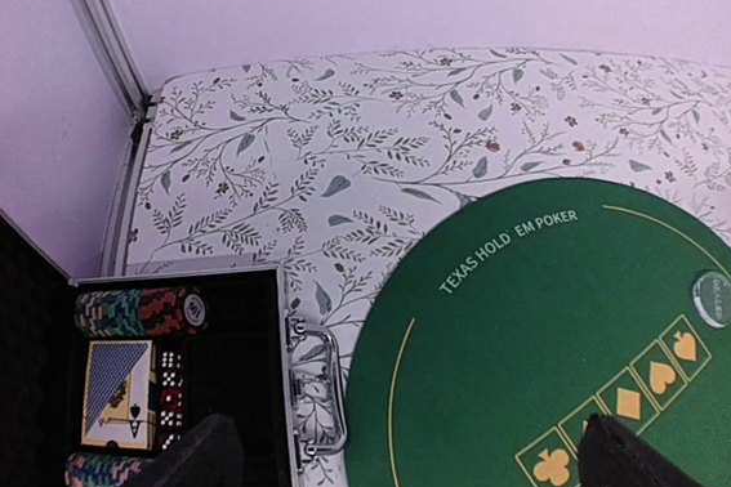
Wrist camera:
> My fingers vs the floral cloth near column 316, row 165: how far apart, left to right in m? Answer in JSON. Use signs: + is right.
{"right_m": -0.095}
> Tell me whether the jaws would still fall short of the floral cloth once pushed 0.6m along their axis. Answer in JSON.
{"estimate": false}
